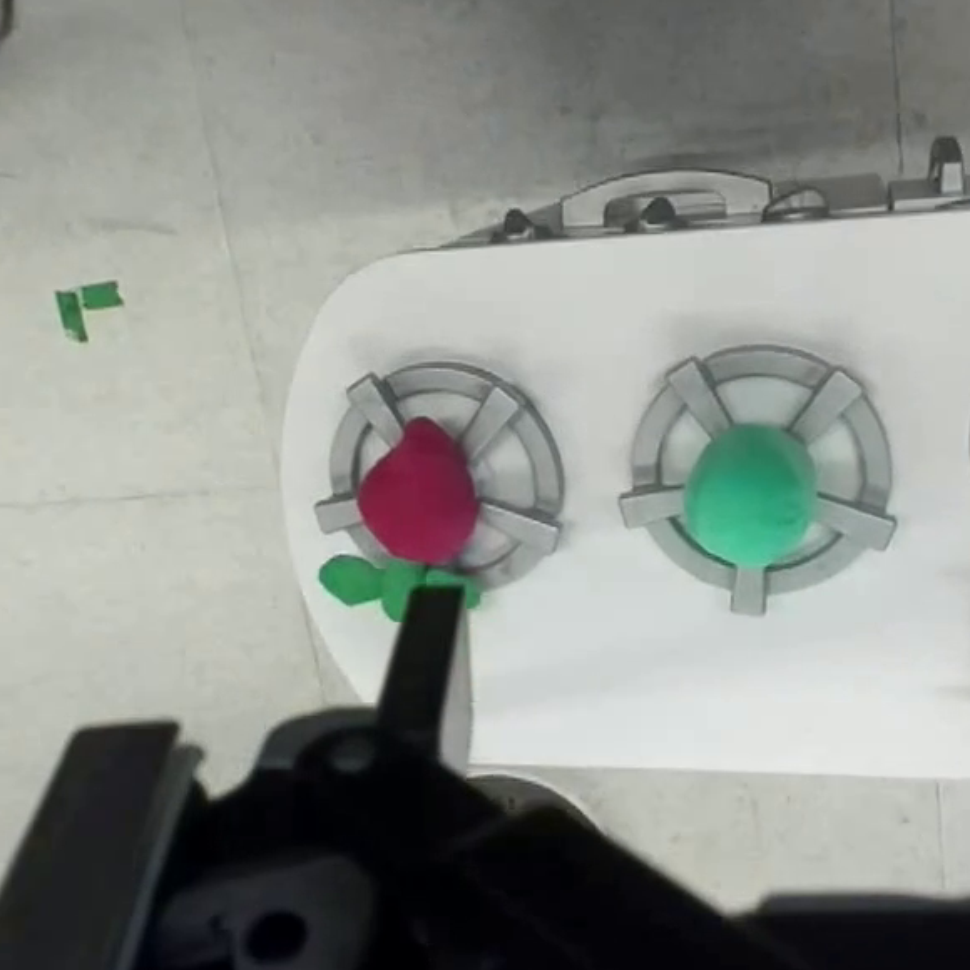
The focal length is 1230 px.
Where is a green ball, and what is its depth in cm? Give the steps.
Position in the image: (755, 474)
Edges: (750, 425), (750, 567)
Span in pixels = 567 - 425 = 142 px
Real span ≈ 6.9 cm
Distance = focal length × real span / span in pixels = 1230 × 6.9 / 142 = 59.8 cm
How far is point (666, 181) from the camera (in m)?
1.044
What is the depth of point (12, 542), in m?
1.345
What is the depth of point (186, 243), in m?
1.195
